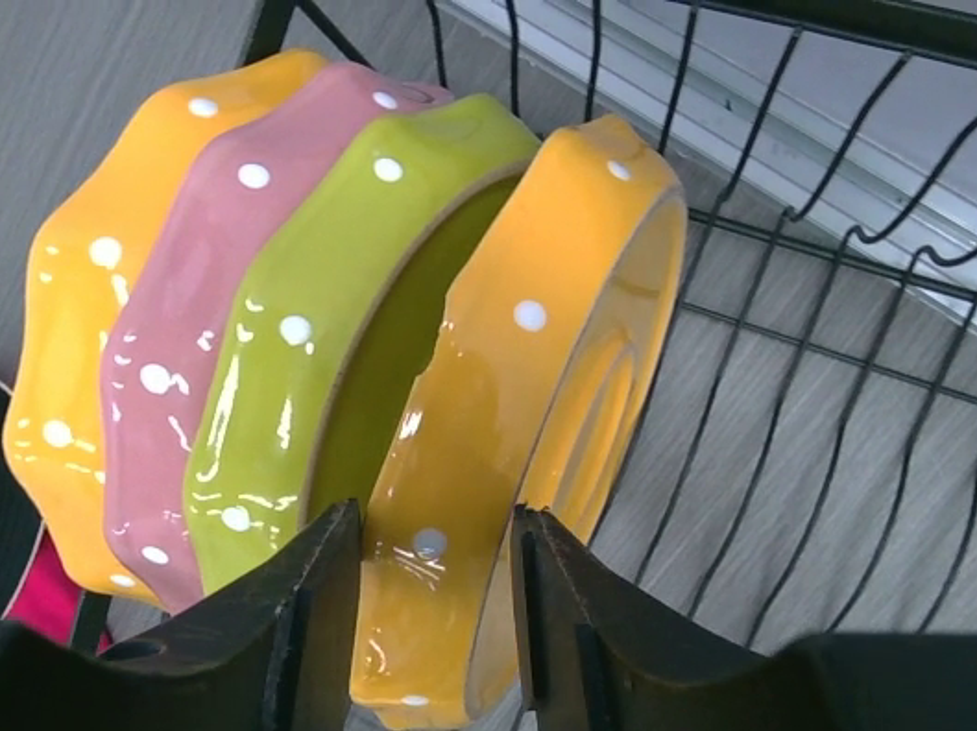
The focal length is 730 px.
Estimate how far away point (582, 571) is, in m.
0.106
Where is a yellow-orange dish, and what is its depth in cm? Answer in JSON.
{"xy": [521, 410], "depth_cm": 14.5}
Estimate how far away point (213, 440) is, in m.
0.160
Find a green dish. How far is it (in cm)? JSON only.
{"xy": [329, 336], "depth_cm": 15.3}
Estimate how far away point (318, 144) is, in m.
0.169
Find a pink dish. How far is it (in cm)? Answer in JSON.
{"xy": [263, 167], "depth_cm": 16.3}
